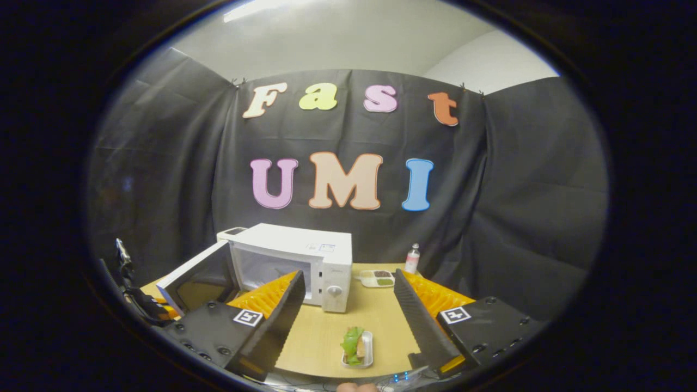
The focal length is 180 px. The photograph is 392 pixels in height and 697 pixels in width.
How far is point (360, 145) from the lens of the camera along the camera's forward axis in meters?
0.858

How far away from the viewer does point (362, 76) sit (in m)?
0.831

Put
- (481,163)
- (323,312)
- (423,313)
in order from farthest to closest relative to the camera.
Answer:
1. (481,163)
2. (323,312)
3. (423,313)

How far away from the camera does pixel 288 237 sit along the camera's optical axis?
61.8 cm

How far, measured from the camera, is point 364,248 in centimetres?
90.8

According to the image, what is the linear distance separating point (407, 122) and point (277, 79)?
35.65 inches

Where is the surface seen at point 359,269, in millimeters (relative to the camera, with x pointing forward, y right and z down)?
(824, 53, 408)

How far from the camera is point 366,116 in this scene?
84.5 cm

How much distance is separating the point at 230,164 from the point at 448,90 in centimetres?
146.9

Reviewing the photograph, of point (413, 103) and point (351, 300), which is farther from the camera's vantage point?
point (413, 103)

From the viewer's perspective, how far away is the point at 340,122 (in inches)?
33.51

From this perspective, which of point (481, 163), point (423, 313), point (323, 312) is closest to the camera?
point (423, 313)

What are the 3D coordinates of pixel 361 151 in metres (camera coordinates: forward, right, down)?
(0.860, 0.067, -0.276)

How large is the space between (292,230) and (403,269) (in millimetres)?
604

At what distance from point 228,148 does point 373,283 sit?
1138mm

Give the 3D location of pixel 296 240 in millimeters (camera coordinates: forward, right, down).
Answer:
(592, -187, 167)

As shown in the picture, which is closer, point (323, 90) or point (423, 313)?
point (423, 313)

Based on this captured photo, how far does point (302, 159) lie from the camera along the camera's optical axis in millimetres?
870

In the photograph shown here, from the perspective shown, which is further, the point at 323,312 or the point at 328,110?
the point at 328,110

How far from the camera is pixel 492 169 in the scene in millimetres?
720

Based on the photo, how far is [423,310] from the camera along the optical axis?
74 mm

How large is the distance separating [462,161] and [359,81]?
0.812 meters

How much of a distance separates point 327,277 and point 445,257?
815 mm
